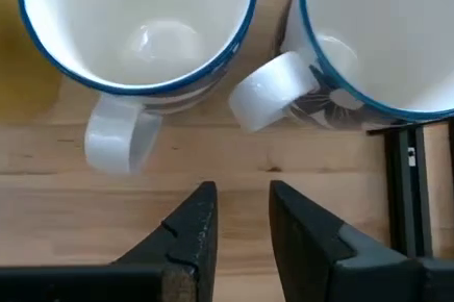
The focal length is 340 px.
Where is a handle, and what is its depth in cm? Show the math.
Position in the image: (282, 80)
Edges: (236, 117), (309, 66)
Size in pixels = √((309 − 236)² + (117 − 66)²) = 89 px
True size ≈ 3.4 cm
Distance = focal length × true size ÷ size in pixels = 340 × 3.4 ÷ 89 = 13.0 cm
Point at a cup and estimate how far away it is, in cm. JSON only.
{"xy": [136, 16], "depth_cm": 19.3}
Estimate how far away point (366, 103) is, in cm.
11.5
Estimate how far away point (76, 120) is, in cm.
25.9
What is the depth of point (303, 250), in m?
0.075
